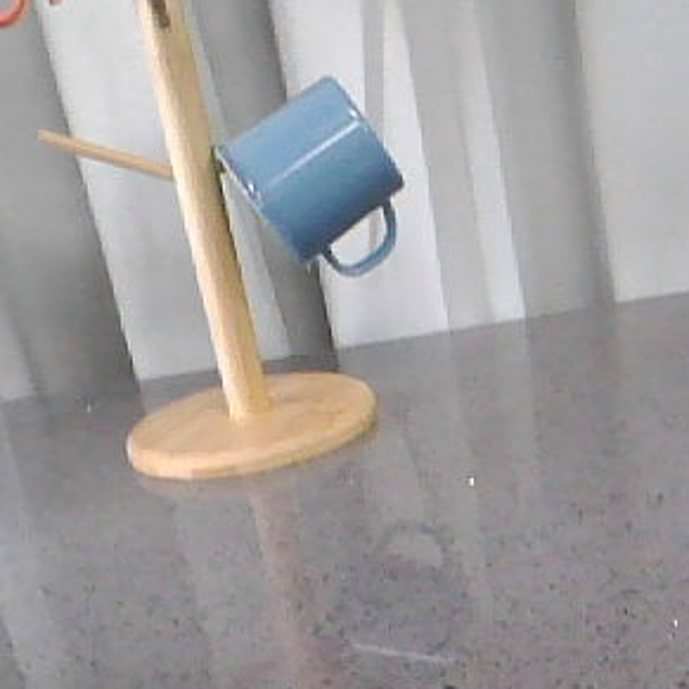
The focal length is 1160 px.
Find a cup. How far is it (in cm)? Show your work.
Position in the image: (311, 169)
Endpoints: (271, 225), (383, 145)
Apparent size = √((383 − 271)² + (225 − 145)²) = 138 px
Real size ≈ 6.7 cm
Distance = focal length × real size ÷ apparent size = 1160 × 6.7 ÷ 138 = 56.3 cm
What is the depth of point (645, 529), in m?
0.439
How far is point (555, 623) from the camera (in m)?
0.379
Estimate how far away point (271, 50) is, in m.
0.725
